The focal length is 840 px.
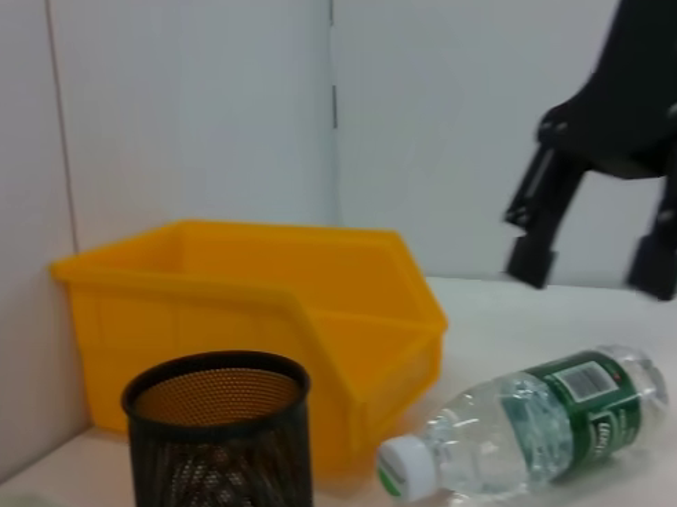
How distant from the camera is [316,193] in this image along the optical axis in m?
0.868

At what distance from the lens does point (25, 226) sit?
1.661 feet

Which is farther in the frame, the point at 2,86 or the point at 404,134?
the point at 404,134

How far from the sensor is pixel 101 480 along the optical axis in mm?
498

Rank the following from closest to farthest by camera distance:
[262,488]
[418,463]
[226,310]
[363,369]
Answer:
1. [262,488]
2. [418,463]
3. [226,310]
4. [363,369]

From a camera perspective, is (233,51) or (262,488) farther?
(233,51)

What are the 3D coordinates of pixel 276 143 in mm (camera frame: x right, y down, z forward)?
(-58, -103, 782)

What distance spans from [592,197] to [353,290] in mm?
337

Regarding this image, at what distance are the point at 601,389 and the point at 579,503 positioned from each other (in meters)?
0.062

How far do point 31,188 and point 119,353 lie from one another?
0.117 m

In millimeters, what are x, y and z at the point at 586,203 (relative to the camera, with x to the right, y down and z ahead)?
(235, -48, 816)

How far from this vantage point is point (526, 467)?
1.462ft

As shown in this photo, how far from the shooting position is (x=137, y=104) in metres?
0.592

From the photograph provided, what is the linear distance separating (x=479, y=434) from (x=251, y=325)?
136mm

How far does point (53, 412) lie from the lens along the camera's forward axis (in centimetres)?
53.9

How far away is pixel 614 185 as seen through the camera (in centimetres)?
80.2

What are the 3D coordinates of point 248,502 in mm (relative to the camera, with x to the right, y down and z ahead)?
(-37, 102, 345)

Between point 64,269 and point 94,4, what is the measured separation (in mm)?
175

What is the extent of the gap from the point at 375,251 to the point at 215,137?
0.200m

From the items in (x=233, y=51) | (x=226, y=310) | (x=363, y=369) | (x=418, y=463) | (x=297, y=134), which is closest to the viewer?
(x=418, y=463)

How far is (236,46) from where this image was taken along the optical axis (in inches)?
27.76

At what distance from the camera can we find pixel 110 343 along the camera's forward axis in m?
0.529

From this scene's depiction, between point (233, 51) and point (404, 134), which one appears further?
point (404, 134)
